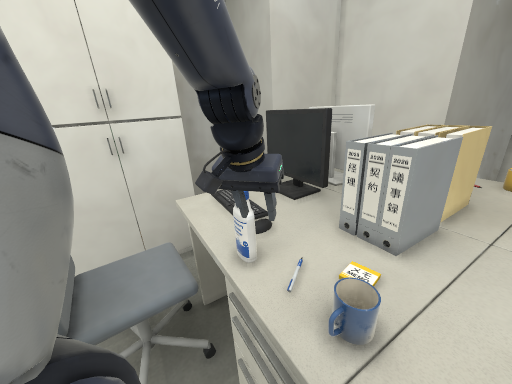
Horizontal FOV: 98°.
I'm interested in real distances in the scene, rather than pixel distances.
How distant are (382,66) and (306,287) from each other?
177.6cm

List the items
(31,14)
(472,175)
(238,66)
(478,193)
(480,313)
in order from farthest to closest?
(31,14) → (478,193) → (472,175) → (480,313) → (238,66)

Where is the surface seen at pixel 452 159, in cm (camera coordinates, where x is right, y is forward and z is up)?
(56.7, 64.3, 9.4)

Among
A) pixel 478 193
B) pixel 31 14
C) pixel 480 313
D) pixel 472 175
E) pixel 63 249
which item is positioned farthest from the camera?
pixel 31 14

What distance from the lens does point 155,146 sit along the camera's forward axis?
156.3 centimetres

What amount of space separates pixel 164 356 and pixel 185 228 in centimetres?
91.0

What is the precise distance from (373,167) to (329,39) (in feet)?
5.570

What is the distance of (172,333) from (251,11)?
2.224 meters

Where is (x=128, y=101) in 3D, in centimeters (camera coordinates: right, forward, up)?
(-80.7, 141.0, 57.3)

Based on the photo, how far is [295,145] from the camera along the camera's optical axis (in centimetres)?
105.5

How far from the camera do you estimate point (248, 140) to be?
0.304 metres

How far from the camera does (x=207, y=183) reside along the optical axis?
291 mm

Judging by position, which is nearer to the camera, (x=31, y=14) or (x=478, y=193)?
(x=478, y=193)

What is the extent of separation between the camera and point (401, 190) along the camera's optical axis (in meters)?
0.580

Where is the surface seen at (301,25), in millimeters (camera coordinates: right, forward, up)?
(339, 1658, 1239)

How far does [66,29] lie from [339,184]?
5.482 ft

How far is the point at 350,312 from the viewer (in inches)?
15.24

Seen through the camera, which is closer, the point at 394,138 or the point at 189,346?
the point at 394,138

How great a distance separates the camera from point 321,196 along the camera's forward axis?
107.2cm

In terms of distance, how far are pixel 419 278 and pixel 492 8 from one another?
5.896 feet

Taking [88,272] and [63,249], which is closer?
[63,249]

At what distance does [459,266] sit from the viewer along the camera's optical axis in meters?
0.584

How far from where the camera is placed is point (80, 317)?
788 mm
